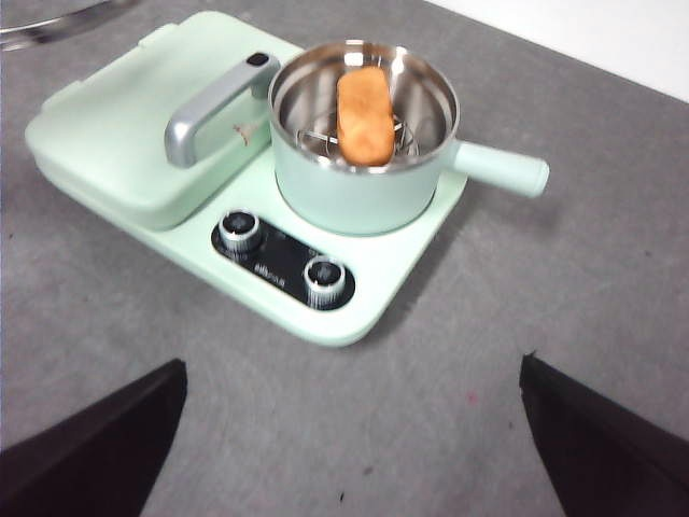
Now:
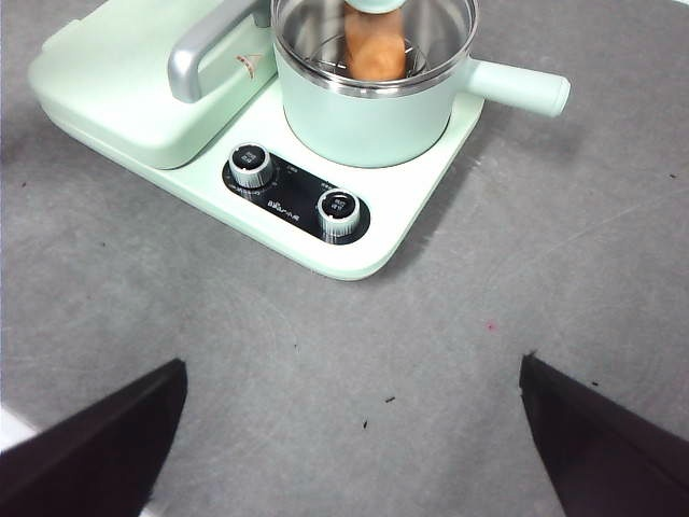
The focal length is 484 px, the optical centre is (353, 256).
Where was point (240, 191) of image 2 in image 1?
[228, 253]
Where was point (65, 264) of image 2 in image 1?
[45, 319]
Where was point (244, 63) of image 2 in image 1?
[240, 132]
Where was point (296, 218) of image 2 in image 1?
[282, 282]
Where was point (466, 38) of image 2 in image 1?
[452, 125]
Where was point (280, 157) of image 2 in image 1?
[269, 224]
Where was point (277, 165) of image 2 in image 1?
[266, 231]
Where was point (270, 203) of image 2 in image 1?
[257, 266]
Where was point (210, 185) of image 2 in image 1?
[198, 247]
